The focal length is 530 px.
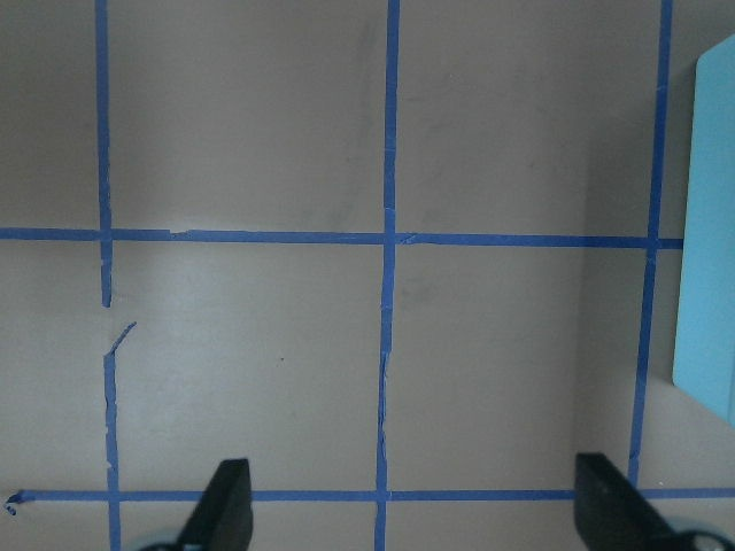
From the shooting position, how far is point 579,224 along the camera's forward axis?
47.7 cm

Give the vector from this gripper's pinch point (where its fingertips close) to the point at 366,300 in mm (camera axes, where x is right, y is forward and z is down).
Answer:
(-14, 318, -36)

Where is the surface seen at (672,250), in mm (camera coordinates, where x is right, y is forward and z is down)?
(274, 484, -23)

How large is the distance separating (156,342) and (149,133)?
18.2cm

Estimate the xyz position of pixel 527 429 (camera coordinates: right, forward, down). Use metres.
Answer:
(0.147, 0.498, 0.144)

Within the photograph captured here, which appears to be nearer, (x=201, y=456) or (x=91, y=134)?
(x=91, y=134)

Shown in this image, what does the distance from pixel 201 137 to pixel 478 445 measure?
0.372 m

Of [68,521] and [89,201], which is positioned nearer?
[89,201]

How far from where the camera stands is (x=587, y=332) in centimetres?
48.9

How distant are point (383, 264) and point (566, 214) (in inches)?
6.68

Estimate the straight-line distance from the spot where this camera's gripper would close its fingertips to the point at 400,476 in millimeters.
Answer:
363

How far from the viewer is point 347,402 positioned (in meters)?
0.488

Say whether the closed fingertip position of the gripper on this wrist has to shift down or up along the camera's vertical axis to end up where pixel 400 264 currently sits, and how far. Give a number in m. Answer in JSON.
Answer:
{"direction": "up", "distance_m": 0.067}

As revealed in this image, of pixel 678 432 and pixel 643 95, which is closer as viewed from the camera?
pixel 643 95

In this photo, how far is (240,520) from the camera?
135mm

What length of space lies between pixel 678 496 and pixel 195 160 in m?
0.547

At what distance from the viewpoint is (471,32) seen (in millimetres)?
455

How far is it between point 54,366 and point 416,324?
1.068 feet

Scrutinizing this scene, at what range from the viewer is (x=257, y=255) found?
0.470 metres

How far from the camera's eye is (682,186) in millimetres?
477

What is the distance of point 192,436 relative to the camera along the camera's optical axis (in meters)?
0.487

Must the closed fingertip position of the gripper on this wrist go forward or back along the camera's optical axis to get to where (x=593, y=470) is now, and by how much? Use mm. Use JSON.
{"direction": "back", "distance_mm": 26}

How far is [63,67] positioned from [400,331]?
0.365 metres

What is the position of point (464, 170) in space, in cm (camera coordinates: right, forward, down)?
(8.3, 46.8, -9.2)

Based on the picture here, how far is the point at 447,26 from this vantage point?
1.489 ft
